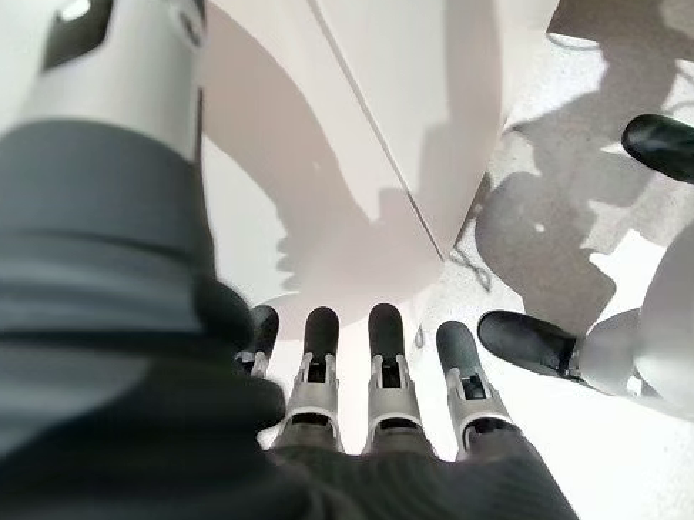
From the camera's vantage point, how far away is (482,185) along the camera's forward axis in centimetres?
59.0

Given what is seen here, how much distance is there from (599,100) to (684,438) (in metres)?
0.398

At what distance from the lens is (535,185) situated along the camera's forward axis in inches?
22.65

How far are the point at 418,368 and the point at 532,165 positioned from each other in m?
0.299

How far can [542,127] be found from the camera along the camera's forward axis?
587 millimetres

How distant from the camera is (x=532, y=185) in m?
0.576

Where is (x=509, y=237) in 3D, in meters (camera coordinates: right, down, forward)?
(0.205, -0.030, 0.571)

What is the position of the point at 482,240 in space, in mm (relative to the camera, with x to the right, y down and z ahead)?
(174, -27, 578)

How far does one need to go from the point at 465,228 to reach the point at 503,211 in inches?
2.05

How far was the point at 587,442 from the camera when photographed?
0.510 meters

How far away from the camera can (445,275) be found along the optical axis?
58.2cm

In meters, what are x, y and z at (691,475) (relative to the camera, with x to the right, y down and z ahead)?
(0.348, 0.216, 0.483)

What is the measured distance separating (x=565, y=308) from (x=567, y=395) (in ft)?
0.318

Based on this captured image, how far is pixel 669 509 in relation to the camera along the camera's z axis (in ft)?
1.582

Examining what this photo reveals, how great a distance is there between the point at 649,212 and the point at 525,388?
253 millimetres

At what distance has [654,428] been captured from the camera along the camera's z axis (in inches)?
19.60

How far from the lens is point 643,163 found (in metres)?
0.554

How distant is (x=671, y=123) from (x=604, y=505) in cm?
43.9
